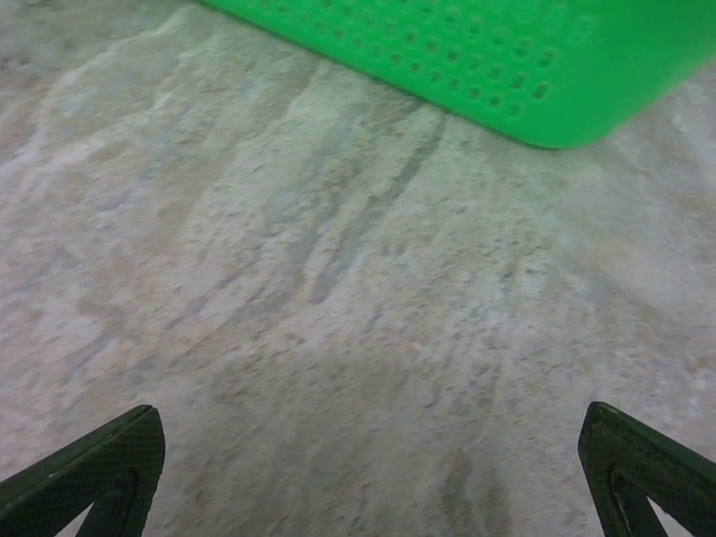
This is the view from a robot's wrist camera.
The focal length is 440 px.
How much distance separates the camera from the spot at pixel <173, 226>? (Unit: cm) 13.4 centimetres
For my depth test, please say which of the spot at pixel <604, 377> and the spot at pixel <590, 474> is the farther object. the spot at pixel <604, 377>
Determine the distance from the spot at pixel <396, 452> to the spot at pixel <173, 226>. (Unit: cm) 9.2 centimetres
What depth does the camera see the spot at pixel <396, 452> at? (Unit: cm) 11.4 centimetres
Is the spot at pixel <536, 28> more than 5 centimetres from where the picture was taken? yes
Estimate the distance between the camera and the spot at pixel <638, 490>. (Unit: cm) 8.0 centimetres
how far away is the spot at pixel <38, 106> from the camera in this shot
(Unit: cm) 14.7 centimetres
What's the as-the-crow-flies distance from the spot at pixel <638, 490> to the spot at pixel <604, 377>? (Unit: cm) 5.4 centimetres
